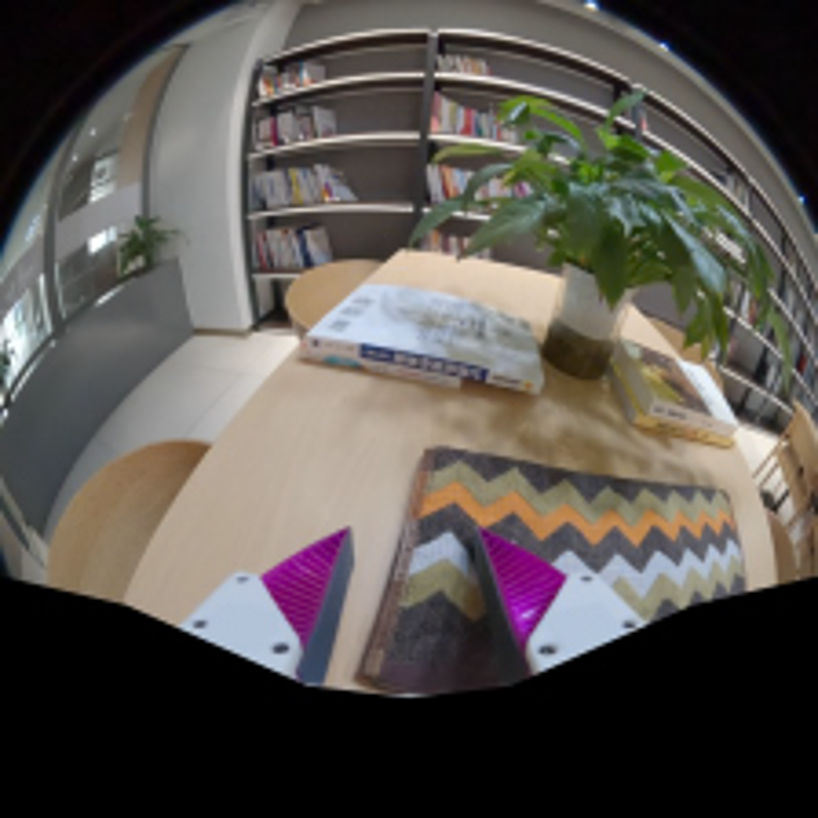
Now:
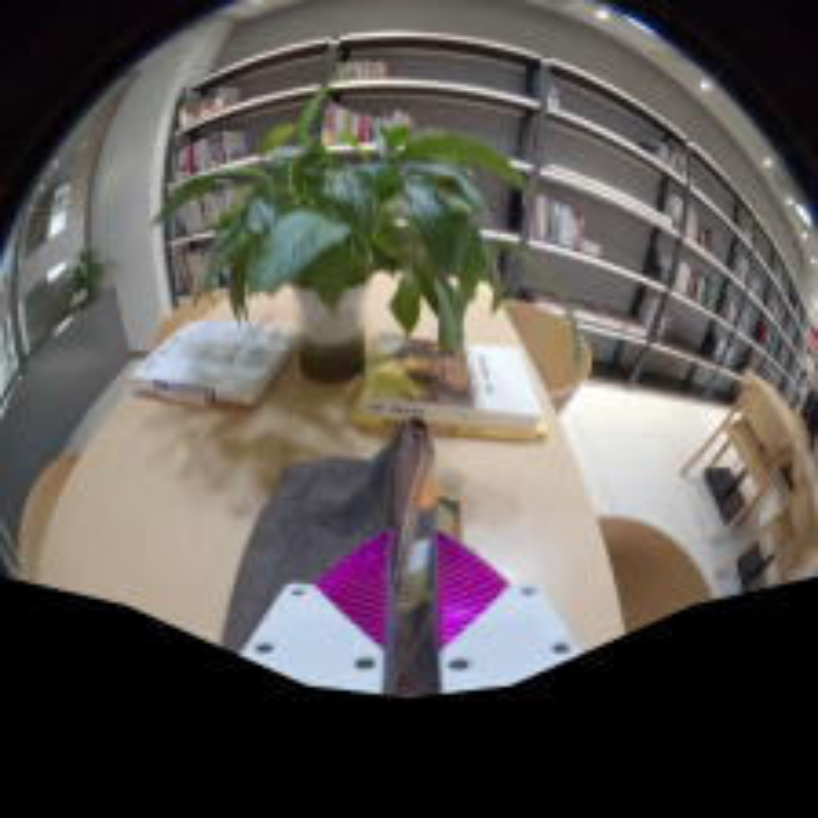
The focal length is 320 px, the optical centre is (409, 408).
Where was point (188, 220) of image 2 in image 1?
[268, 194]
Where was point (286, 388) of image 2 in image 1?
[549, 379]
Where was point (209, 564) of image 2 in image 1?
hidden
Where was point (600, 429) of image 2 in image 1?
hidden
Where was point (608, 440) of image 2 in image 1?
hidden
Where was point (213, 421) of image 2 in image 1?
[485, 410]
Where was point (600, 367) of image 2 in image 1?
hidden
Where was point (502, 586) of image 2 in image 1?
on the gripper
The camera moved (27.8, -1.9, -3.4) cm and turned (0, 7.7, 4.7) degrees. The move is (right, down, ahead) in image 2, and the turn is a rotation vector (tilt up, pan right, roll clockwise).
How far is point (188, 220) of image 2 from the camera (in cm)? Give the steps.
Match in image 1: (268, 194)
Lens distortion: too large to triangulate
Estimated depth ~ 138.1 cm
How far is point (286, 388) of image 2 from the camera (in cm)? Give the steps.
Match in image 1: (549, 379)
Lens distortion: too large to triangulate
Estimated depth ~ 40.6 cm
